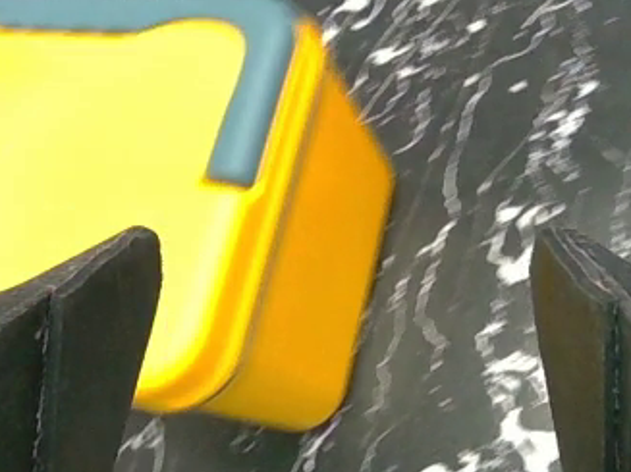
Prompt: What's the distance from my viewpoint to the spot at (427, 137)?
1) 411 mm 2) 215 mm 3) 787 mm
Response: 1) 411 mm

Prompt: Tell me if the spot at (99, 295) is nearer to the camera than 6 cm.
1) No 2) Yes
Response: 1) No

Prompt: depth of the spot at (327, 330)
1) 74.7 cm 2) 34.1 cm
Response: 2) 34.1 cm

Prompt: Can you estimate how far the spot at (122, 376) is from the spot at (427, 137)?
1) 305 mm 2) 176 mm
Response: 1) 305 mm

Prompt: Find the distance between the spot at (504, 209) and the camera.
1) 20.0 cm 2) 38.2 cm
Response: 2) 38.2 cm

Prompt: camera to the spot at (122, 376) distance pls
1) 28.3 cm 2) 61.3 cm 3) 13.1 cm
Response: 3) 13.1 cm

